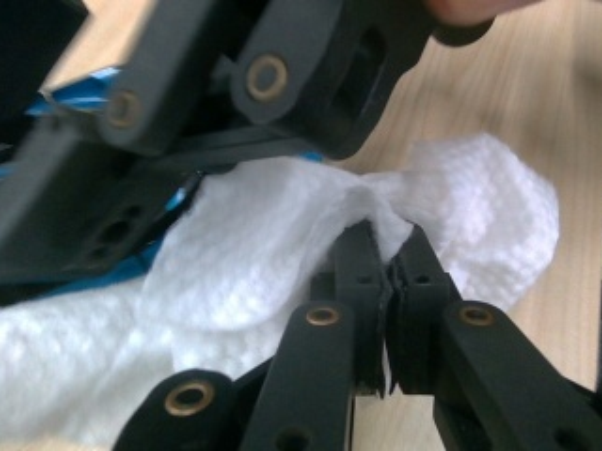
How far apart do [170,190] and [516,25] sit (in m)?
0.191

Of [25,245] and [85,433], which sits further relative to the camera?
[85,433]

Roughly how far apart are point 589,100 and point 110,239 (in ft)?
0.639

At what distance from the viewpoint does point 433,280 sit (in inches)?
2.43

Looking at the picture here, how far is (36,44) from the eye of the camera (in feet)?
0.303

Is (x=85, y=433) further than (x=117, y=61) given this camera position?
No

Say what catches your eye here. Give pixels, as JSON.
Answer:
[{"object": "white wipe", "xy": [249, 254]}]

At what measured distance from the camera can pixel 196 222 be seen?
0.095 meters

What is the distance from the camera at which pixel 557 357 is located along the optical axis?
118mm

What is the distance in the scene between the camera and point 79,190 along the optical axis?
64 millimetres

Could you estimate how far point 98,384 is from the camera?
91 millimetres

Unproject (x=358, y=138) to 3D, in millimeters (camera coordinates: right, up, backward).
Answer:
(8, 12, -57)

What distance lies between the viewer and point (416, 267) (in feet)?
0.217

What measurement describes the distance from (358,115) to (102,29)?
143mm

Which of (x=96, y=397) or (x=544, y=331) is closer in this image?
(x=96, y=397)

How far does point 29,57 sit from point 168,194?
5.2 cm

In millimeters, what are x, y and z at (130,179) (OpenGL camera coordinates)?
(-26, 7, -65)

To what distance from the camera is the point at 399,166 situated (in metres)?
0.143
